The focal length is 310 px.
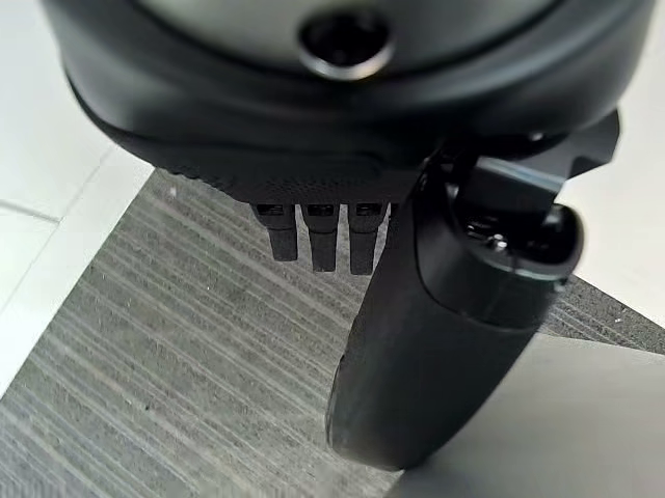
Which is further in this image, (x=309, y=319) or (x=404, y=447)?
(x=309, y=319)

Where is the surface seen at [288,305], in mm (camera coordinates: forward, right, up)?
(540, -102, -77)

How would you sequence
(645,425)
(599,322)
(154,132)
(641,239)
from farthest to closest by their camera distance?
(599,322) > (641,239) > (645,425) > (154,132)

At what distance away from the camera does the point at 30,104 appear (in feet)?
1.20

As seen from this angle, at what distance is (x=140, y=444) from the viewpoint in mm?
525

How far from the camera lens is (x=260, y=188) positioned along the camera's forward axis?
7.7 cm

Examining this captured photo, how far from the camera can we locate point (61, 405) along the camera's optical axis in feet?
1.77

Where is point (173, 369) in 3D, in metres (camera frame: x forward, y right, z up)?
(0.536, -0.297, -0.186)

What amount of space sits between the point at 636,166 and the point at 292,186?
1.113ft

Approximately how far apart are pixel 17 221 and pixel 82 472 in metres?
0.42

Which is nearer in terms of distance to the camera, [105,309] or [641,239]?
[641,239]

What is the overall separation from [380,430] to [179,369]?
55.5 centimetres

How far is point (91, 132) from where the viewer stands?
1.468 feet

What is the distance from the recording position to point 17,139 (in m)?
0.38

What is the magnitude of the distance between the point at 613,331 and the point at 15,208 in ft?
2.87

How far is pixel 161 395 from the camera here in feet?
1.75

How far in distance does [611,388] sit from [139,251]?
2.144 ft

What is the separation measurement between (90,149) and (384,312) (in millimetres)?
575

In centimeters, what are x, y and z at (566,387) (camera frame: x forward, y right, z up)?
(14.3, 9.9, -5.8)

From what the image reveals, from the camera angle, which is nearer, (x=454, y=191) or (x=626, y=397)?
(x=454, y=191)

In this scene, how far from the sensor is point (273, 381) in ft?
1.73

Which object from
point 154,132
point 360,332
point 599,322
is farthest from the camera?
point 599,322

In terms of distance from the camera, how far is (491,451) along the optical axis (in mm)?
106
